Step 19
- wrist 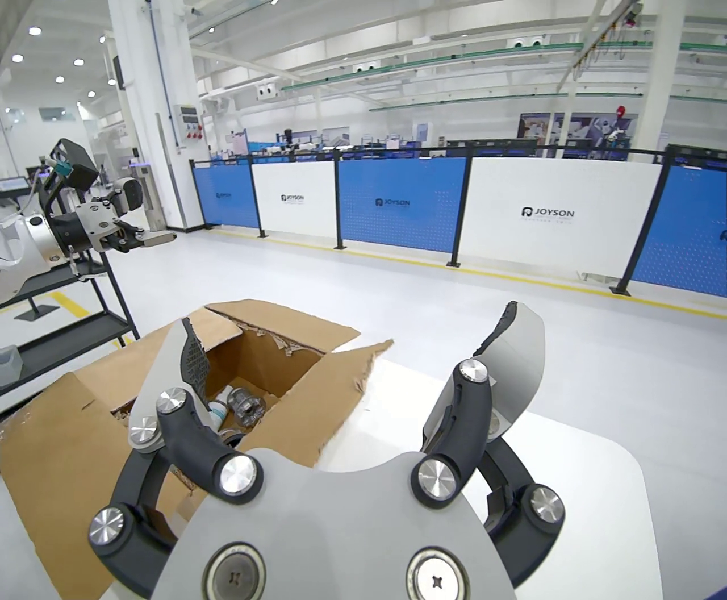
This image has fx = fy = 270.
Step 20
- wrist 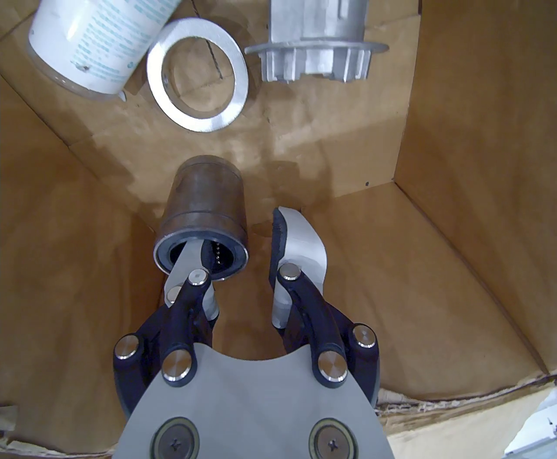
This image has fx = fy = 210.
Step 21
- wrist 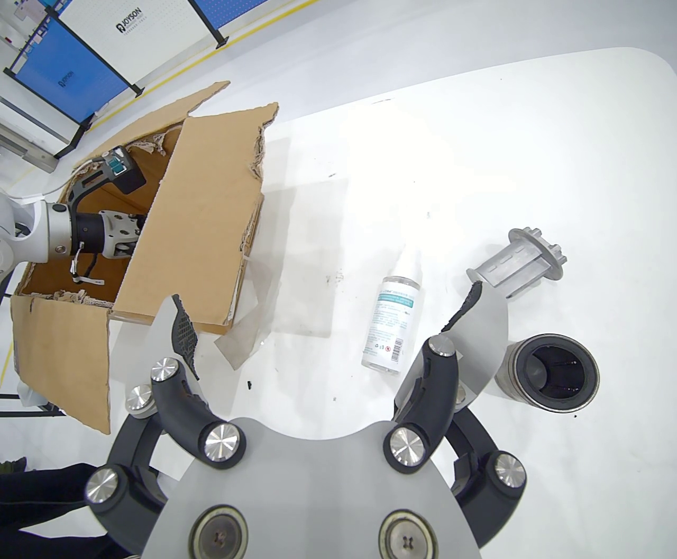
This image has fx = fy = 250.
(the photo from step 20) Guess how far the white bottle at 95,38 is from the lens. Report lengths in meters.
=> 0.07
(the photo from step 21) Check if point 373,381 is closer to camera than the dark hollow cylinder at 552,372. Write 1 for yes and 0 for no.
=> 0
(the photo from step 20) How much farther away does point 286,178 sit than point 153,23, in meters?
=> 0.09
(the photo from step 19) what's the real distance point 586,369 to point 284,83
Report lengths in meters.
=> 6.11
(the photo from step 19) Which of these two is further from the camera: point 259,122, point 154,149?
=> point 259,122
